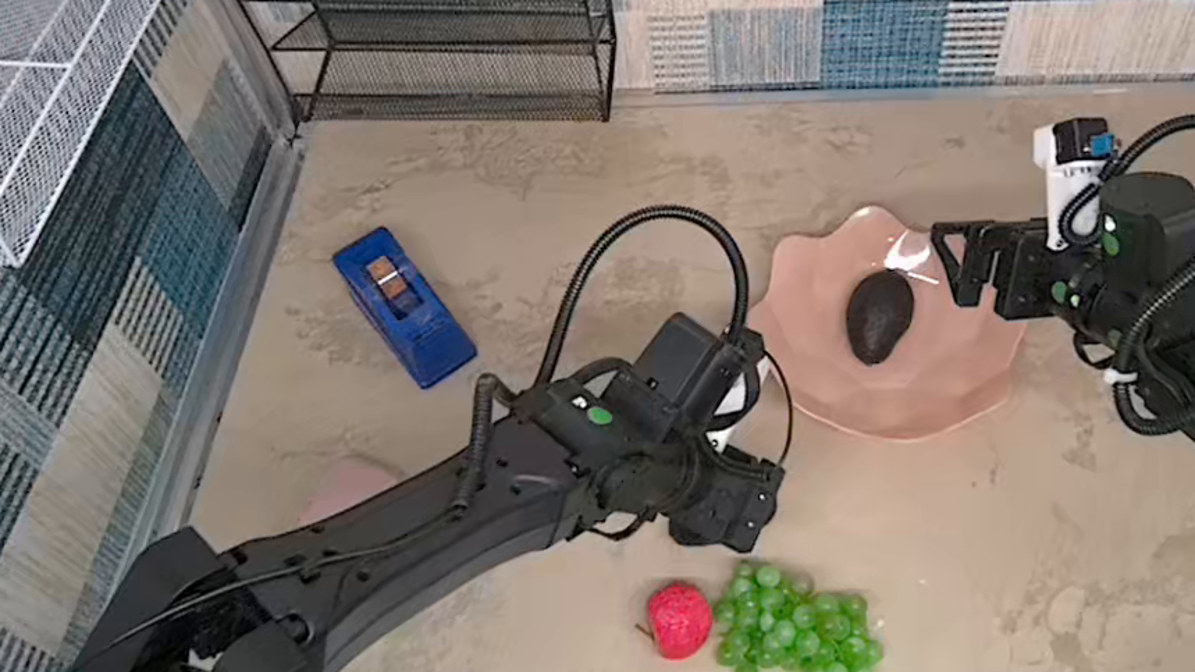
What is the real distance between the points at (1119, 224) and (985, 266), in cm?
12.9
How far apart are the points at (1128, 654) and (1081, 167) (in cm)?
40.4
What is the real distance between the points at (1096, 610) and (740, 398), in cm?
39.2
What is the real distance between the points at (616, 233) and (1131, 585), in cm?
52.5
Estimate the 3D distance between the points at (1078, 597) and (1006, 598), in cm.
6.1
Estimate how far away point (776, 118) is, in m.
1.22
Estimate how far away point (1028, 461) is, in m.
0.95
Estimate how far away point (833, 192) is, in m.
1.15
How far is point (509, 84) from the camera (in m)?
1.25
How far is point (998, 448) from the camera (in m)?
0.95
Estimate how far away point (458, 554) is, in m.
0.52
